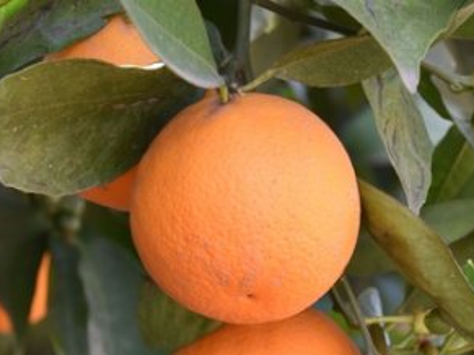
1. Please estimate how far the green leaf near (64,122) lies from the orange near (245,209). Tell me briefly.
I get 73 mm.
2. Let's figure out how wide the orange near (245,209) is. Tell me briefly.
Roughly 75 mm.
